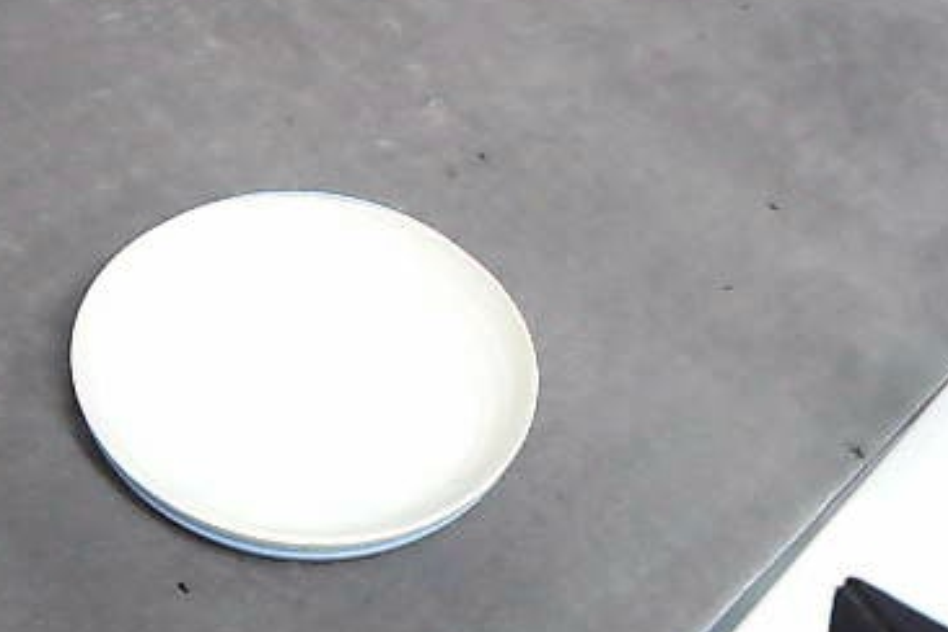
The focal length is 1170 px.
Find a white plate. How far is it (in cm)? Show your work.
Location: (304, 374)
Edge pixels: (73, 375), (537, 375)
Size in pixels = 537 − 73 = 464 px
Actual size ≈ 20.7 cm
Distance = focal length × actual size ÷ size in pixels = 1170 × 20.7 ÷ 464 = 52.2 cm
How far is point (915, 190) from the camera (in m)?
0.685
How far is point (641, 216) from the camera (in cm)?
63.7
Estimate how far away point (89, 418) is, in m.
0.496
